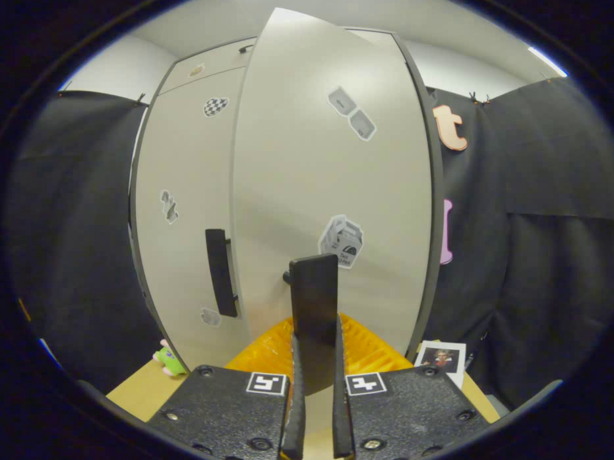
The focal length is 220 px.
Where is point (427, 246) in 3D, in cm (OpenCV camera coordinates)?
(15.4, 2.4, 23.8)

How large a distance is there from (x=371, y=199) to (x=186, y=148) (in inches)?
11.30

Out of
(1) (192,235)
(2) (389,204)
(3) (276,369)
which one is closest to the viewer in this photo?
(3) (276,369)

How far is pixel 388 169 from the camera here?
21.9 cm

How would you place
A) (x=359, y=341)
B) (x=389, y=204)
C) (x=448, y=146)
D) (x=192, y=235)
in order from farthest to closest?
(x=448, y=146) > (x=192, y=235) > (x=389, y=204) > (x=359, y=341)

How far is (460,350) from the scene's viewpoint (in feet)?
1.39

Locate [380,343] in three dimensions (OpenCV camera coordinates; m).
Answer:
(0.039, 0.069, 0.093)

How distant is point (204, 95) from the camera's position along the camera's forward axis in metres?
0.26

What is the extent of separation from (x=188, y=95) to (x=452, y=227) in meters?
0.95

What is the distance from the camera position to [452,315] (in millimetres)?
730

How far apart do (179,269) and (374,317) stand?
30.9 centimetres

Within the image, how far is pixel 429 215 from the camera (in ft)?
0.76

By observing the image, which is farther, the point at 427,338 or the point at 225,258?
the point at 427,338

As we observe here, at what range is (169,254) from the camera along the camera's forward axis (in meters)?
0.30

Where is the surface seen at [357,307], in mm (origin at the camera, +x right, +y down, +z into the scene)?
(61, 108, 240)

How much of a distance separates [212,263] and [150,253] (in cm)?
16.4

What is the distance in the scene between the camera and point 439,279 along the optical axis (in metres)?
0.73

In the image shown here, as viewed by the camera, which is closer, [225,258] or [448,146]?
[225,258]

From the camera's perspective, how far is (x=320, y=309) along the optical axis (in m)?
0.12

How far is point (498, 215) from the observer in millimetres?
656

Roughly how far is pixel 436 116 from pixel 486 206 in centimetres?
50.5

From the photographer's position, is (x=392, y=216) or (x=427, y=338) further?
(x=427, y=338)

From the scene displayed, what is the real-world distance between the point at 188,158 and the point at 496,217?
1.09m
